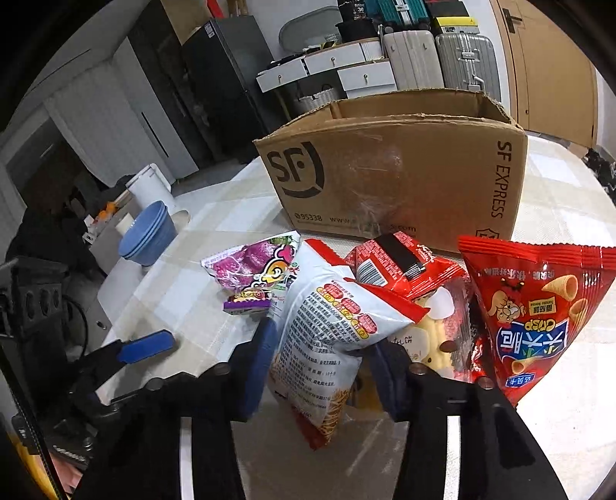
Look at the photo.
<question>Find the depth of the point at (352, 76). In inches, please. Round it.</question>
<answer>about 48 inches</answer>
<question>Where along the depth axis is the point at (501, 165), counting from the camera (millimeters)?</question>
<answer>about 99 millimeters</answer>
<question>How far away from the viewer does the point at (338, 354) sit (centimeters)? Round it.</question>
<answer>about 9 centimeters</answer>
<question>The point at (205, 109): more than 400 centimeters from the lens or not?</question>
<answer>no</answer>
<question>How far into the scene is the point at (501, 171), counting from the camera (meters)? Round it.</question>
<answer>about 0.10 meters</answer>
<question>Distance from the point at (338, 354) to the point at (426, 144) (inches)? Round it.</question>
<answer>about 5 inches</answer>
